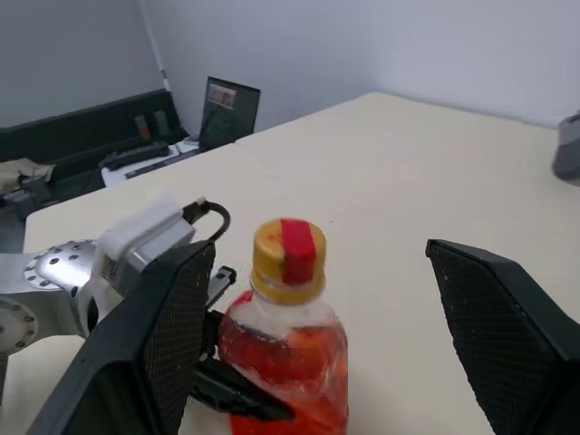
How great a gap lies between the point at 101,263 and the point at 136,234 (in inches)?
1.21

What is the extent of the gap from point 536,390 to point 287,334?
0.102 m

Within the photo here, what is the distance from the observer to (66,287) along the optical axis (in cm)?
22.3

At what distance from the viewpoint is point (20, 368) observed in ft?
1.107

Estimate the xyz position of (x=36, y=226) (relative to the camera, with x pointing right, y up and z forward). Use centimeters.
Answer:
(-39.3, -1.4, 56.2)

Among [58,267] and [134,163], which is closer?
[58,267]

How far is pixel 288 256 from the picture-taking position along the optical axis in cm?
13.1

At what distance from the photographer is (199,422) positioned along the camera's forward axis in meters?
0.261

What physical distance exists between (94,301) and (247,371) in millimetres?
110

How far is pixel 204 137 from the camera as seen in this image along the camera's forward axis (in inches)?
42.79

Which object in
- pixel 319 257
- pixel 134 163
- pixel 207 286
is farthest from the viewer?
pixel 134 163

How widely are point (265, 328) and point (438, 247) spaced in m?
0.086

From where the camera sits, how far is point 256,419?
0.182 meters

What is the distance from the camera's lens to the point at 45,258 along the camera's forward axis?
9.50 inches

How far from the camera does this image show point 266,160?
0.638m

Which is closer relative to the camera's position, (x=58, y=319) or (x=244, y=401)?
(x=244, y=401)

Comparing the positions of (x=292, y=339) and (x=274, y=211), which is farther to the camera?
(x=274, y=211)

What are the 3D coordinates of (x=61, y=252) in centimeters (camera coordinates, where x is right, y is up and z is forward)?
(-15.4, -2.4, 24.4)

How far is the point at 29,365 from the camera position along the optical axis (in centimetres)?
33.9

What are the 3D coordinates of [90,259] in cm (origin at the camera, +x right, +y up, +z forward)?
(-12.9, -2.8, 23.5)

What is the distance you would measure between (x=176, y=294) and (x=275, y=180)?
19.73 inches

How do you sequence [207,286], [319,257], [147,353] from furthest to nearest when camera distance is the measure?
[319,257]
[207,286]
[147,353]

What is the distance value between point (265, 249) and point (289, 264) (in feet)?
0.037
